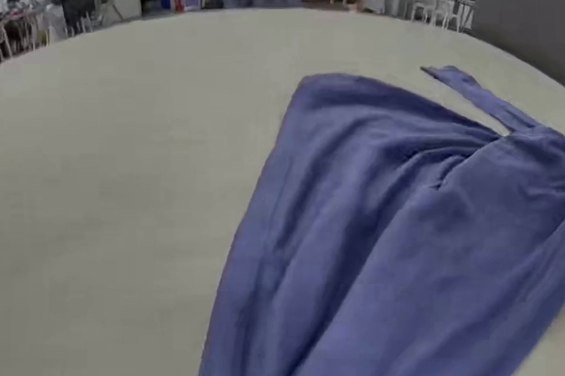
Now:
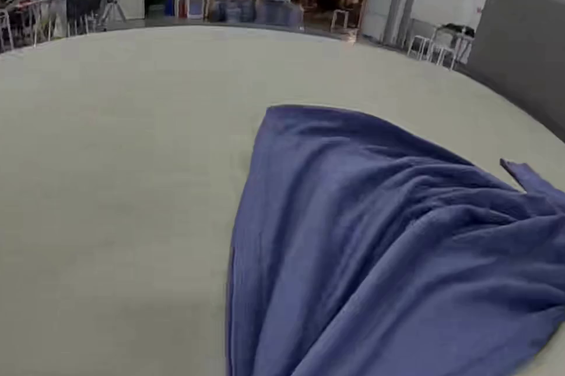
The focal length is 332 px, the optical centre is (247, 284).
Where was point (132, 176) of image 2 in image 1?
[137, 173]
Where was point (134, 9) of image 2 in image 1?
[130, 7]
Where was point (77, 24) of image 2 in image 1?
[74, 29]
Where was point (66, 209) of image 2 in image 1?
[70, 215]
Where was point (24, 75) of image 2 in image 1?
[24, 85]
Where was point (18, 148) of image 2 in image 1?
[20, 158]
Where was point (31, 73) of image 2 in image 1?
[30, 82]
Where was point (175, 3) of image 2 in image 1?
out of view
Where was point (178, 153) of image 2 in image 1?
[183, 144]
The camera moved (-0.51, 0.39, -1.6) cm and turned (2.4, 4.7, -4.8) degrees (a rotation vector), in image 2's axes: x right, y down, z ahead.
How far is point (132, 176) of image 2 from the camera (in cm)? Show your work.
Same point in image 1: (137, 173)
Lens distortion: too large to triangulate
Depth ~ 27.0 cm
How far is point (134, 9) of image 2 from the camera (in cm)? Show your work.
Same point in image 1: (130, 7)
Lens distortion: too large to triangulate
Depth ~ 464.0 cm
